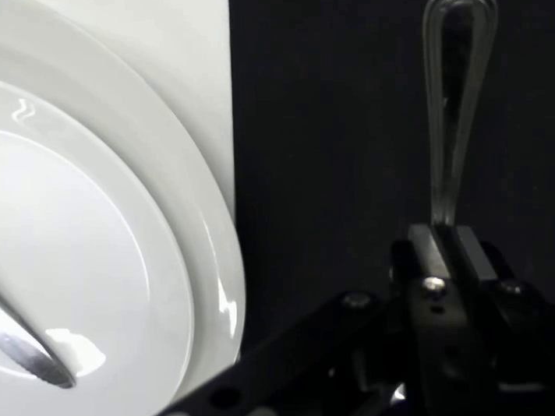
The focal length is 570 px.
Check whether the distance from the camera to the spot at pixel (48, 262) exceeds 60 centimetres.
nope

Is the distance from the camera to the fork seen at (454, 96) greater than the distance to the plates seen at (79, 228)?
nope

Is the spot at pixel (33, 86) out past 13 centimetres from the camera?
yep

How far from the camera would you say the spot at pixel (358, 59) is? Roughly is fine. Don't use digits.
twenty-two centimetres

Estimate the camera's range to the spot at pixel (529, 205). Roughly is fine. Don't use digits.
twenty-two centimetres

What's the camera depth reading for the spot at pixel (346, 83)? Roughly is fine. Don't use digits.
twenty-two centimetres

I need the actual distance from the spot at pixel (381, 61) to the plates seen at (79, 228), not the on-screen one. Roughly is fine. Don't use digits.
fifteen centimetres

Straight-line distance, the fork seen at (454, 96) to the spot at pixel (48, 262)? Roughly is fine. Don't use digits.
twenty centimetres

